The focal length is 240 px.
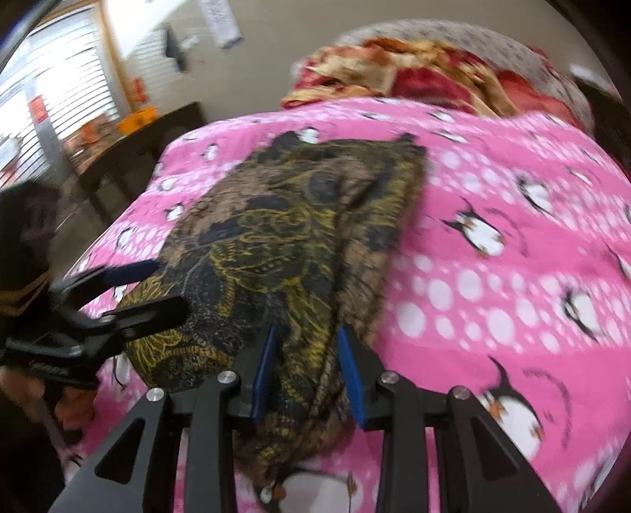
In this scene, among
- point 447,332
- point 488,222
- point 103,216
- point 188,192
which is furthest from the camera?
point 103,216

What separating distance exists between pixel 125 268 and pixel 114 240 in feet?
0.801

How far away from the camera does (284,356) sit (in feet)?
0.349

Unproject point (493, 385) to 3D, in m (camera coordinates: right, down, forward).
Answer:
(0.098, 0.060, 0.085)

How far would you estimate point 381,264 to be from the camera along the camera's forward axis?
0.133m

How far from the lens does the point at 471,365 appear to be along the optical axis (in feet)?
0.328

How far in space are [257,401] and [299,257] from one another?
0.294 ft

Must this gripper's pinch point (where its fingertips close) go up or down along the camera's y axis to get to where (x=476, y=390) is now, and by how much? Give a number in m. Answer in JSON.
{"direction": "down", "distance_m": 0.025}

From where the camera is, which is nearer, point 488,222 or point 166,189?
point 488,222

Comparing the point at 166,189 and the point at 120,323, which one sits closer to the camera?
the point at 120,323

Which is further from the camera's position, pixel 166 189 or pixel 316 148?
pixel 166 189

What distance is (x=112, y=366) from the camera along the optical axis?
0.154m

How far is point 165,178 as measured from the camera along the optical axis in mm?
417

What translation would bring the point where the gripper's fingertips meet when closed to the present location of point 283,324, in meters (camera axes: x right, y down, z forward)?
(-0.012, -0.009, -0.010)

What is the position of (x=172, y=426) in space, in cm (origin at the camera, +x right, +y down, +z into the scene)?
(-4.7, 5.5, 6.3)

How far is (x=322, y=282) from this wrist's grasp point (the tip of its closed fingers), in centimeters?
3.1

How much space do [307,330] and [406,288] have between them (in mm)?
74

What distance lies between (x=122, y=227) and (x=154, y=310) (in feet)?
1.188

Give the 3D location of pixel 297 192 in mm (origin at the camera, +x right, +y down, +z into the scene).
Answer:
(-6, -62, 187)

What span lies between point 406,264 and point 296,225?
81mm

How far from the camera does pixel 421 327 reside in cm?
12.9

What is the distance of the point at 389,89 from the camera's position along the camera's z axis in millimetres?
524

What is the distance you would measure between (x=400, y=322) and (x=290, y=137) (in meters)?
0.235

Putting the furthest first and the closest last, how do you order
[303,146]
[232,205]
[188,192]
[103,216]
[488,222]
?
[103,216], [188,192], [303,146], [232,205], [488,222]

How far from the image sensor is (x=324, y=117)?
309 mm

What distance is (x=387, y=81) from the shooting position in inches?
20.48

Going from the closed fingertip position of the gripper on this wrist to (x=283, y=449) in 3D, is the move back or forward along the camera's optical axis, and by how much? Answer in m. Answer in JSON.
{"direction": "back", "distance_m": 0.048}
